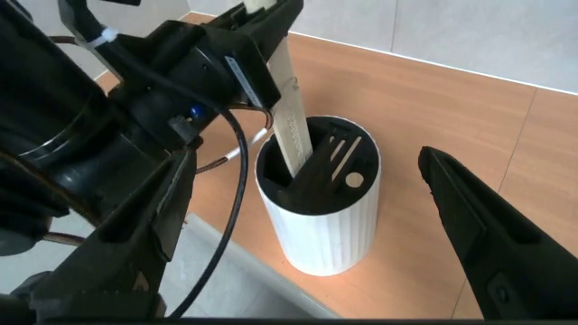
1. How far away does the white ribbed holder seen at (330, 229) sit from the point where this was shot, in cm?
34.7
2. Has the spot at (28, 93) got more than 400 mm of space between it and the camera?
No
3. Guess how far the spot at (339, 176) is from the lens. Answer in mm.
351
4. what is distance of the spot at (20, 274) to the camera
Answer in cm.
105.9
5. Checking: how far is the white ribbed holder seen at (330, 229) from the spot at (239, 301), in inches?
43.0
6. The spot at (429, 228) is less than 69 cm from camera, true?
Yes
